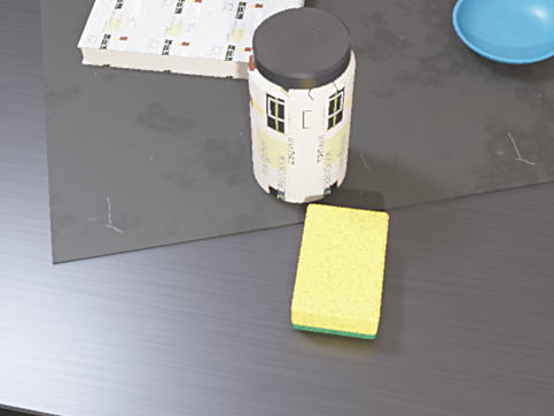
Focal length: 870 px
Please report the distance between the lens and the jar at (301,102). ~55.1 cm
the depth at the bowl at (512,23)? ~74.6 cm
Which is closer: pixel (294,52), the book at (186,14)? pixel (294,52)
Find the distance between the sponge at (341,271) and the camera. ~58.1 cm
How much farther from the viewer is pixel (108,66) than pixel (343,324)? ~15.8 cm
What's the camera's distance to pixel (168,16)? ~73.4 cm
